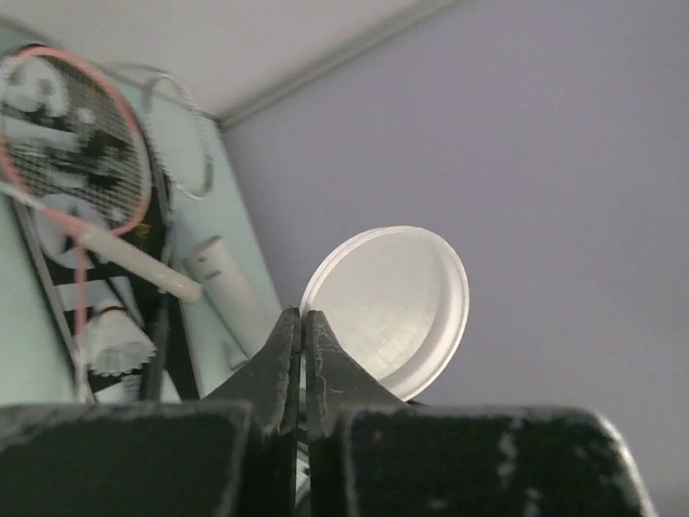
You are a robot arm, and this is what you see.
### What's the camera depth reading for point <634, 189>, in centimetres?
Looks like 81.5cm.

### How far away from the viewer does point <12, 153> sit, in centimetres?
Point <12, 153> sits about 45.3cm away.

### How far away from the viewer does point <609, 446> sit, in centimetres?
3.4cm or so.

